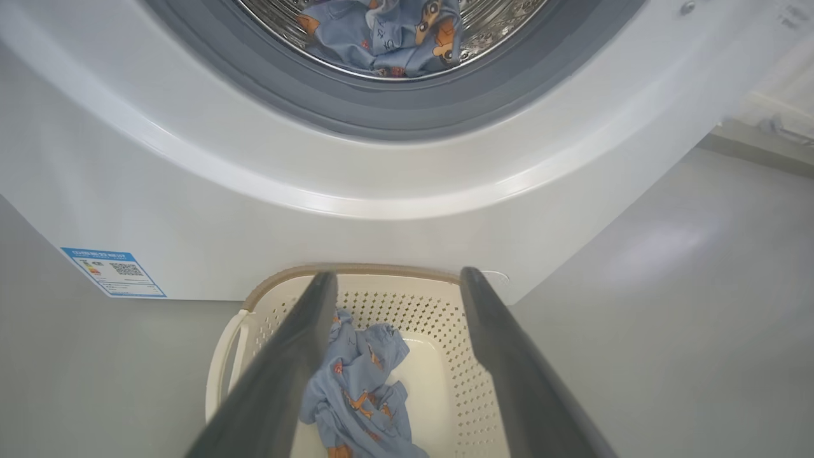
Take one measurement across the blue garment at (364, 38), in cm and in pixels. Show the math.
Real size ≈ 12.4 cm
Opposite edges: (313, 38), (459, 38)
Apparent size = 459 - 313 = 146 px
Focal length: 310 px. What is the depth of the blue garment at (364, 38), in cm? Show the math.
Distance = focal length × real size / apparent size = 310 × 12.4 / 146 = 26.3 cm
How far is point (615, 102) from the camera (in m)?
0.240
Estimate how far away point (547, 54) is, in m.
0.209
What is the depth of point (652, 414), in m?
0.437
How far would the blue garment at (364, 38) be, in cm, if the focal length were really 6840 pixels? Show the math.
Distance = focal length × real size / apparent size = 6840 × 12.4 / 146 = 580.9 cm
